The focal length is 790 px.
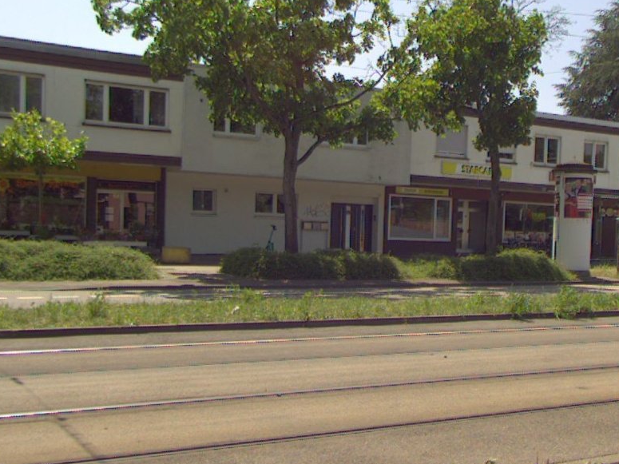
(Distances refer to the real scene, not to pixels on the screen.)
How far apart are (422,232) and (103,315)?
27341mm

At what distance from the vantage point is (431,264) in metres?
25.4

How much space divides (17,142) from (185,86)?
703 centimetres

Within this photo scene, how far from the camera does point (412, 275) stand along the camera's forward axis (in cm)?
2350

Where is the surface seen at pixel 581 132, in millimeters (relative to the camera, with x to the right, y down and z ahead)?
(13526, -4762, 38646)

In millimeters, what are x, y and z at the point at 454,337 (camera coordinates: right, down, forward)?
(2042, 1424, 10973)

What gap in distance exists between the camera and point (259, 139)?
99.8 ft

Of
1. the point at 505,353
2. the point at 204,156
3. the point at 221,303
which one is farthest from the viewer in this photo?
the point at 204,156

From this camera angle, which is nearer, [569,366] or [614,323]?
[569,366]

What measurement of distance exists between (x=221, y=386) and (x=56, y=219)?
23356 millimetres

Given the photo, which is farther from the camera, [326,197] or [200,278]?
[326,197]

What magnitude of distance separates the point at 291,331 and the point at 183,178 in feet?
68.4

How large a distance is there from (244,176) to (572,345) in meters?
23.0

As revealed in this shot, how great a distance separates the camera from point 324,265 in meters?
23.3

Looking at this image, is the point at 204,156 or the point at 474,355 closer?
the point at 474,355

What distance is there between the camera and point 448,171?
34.8 metres

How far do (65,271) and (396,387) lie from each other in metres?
13.9

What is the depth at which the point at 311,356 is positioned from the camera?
911cm

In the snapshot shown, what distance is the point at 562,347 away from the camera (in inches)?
404

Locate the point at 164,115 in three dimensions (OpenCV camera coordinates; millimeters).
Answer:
(-5209, -4048, 28832)

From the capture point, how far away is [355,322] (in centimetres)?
1197

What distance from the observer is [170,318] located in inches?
431

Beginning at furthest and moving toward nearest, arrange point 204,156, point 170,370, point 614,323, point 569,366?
point 204,156
point 614,323
point 569,366
point 170,370
